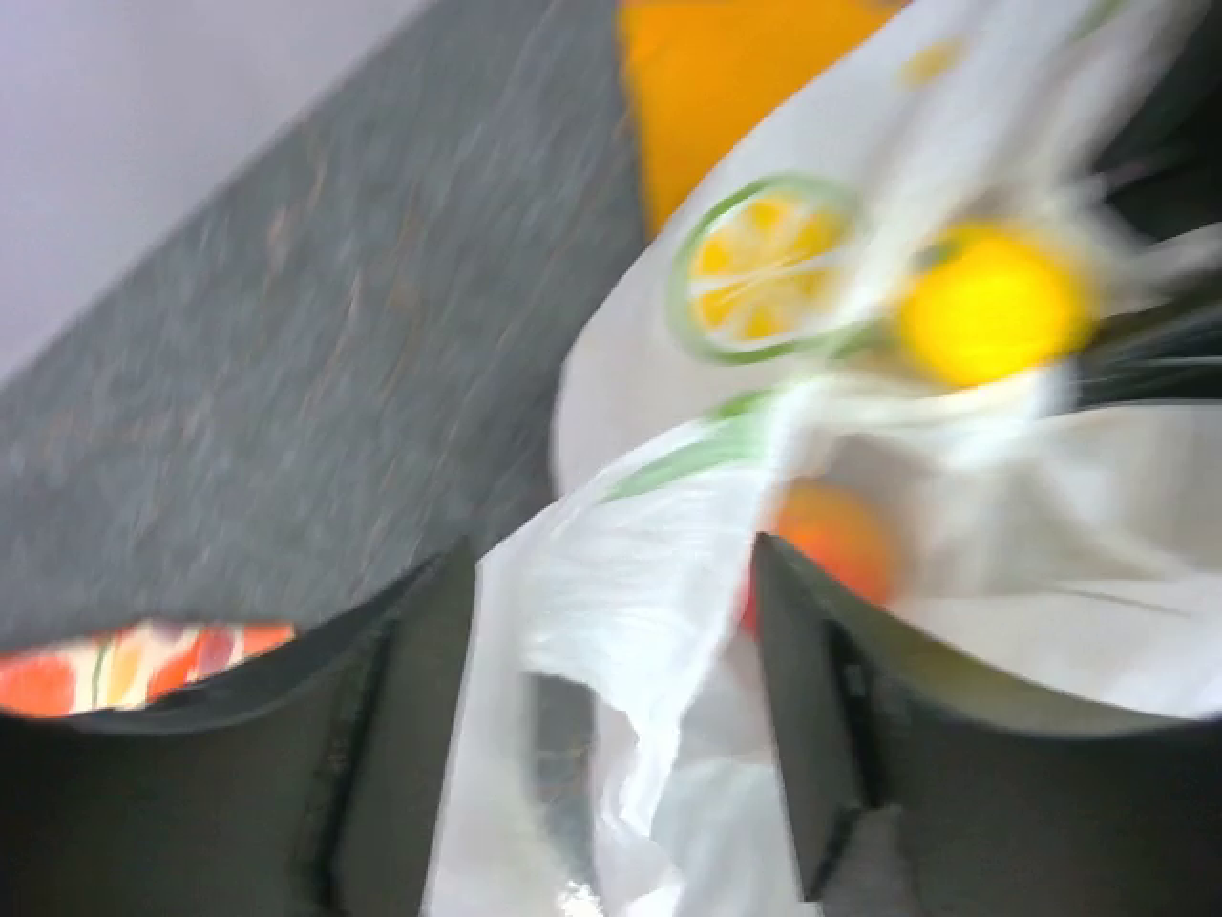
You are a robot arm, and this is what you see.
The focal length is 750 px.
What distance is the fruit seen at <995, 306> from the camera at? about 22.0 cm
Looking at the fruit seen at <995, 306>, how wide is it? about 5.2 cm
